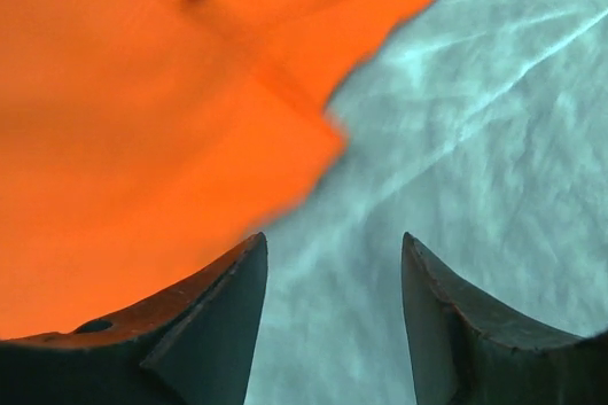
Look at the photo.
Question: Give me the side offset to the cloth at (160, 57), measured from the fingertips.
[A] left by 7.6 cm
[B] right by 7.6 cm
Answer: A

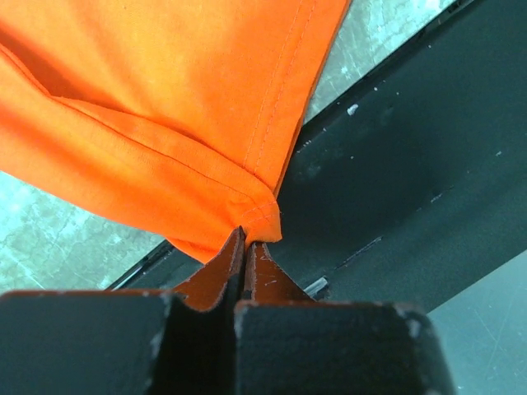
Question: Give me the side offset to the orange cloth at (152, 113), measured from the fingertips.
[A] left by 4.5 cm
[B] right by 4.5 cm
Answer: A

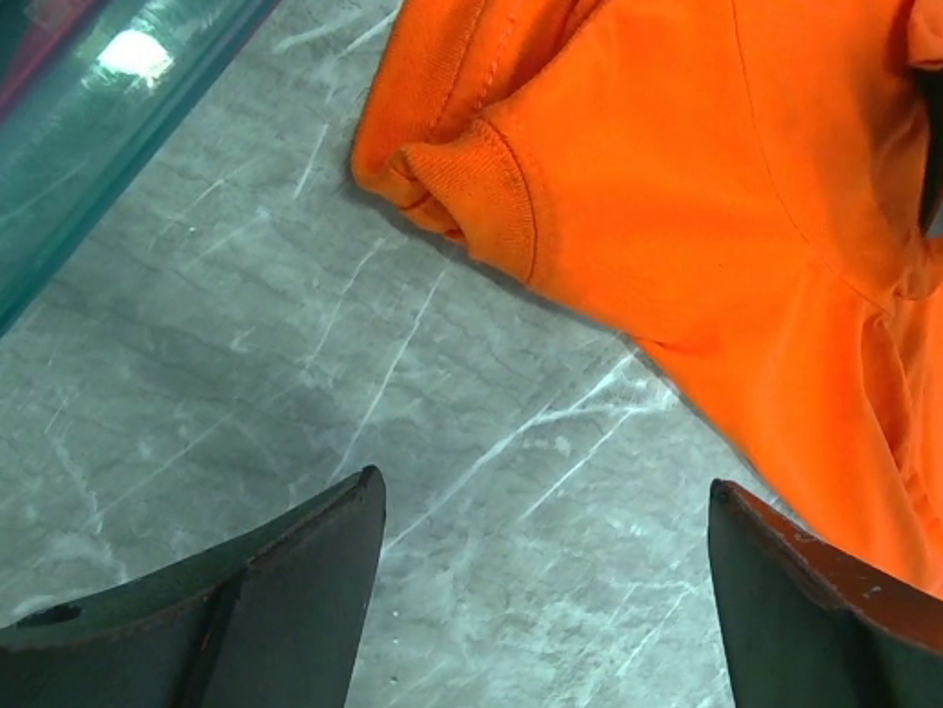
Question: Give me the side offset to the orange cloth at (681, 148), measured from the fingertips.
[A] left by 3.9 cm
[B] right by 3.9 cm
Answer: B

